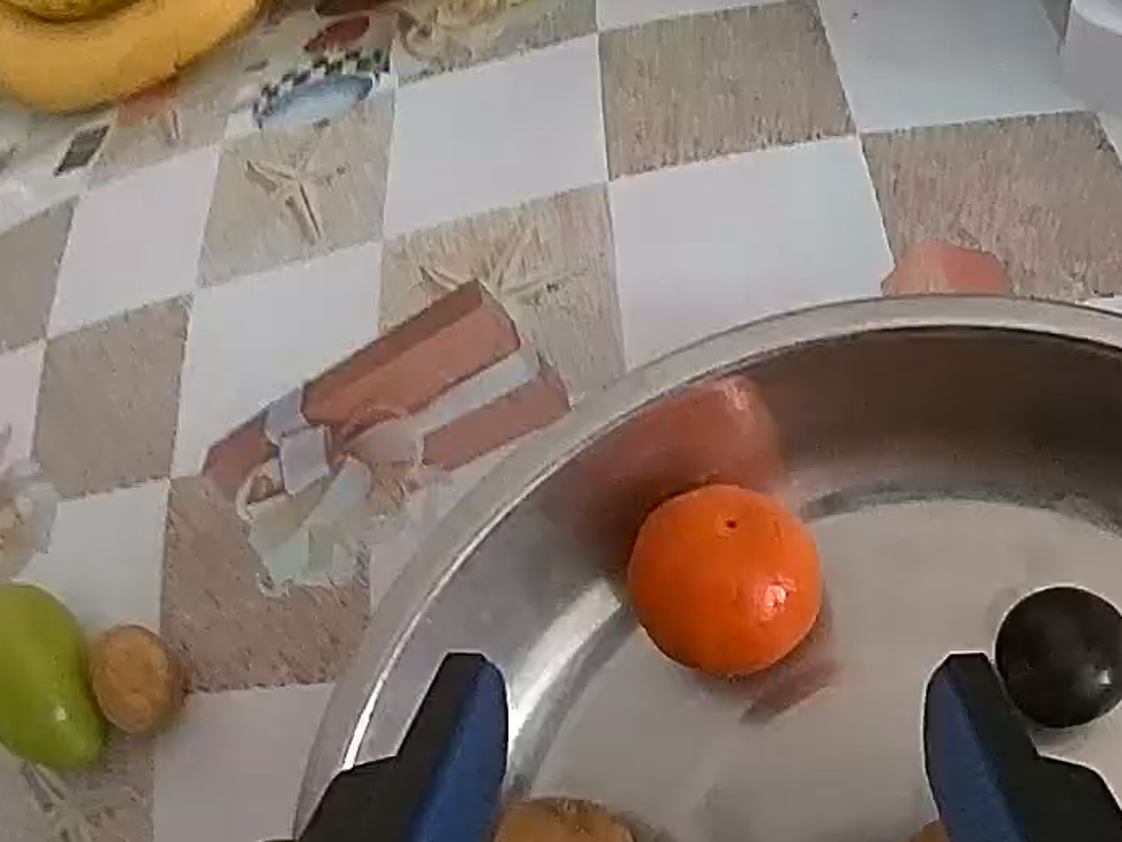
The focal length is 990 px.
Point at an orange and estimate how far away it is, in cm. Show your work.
Pixel: (726, 564)
Edge pixels: (638, 537), (813, 625)
Size in the image = √((813 − 638)² + (625 − 537)²) = 196 px
Actual size ≈ 3.6 cm
Distance = focal length × actual size ÷ size in the image = 990 × 3.6 ÷ 196 = 18.2 cm
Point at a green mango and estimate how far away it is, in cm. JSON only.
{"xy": [25, 680], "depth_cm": 19.5}
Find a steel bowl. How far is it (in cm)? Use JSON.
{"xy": [969, 454], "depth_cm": 19.9}
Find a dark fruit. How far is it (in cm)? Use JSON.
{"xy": [1067, 651], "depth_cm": 16.6}
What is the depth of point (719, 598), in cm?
17.7
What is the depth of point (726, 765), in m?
0.190
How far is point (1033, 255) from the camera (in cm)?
22.6
